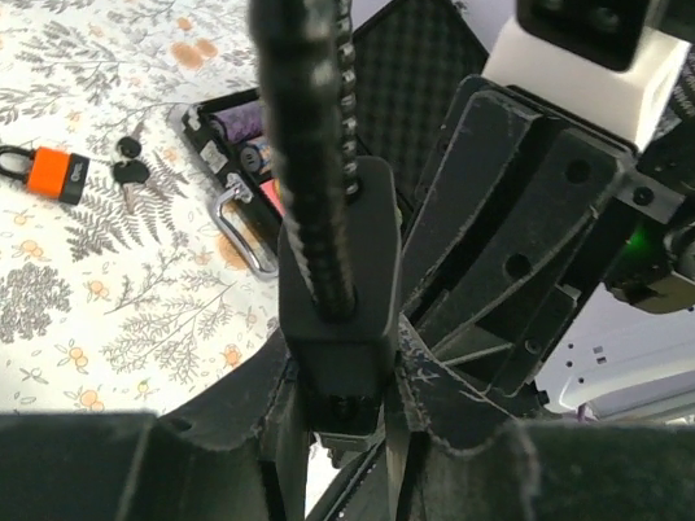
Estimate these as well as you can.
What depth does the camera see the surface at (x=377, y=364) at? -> 4.0 in.
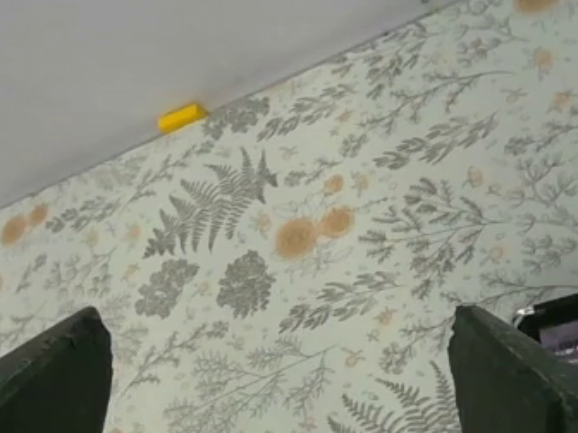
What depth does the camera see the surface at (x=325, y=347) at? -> 23.1 in.
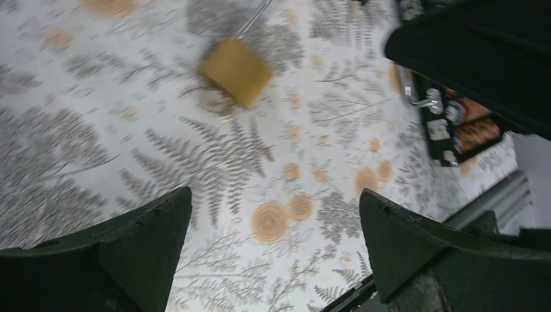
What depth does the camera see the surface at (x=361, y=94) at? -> 14.3 in.
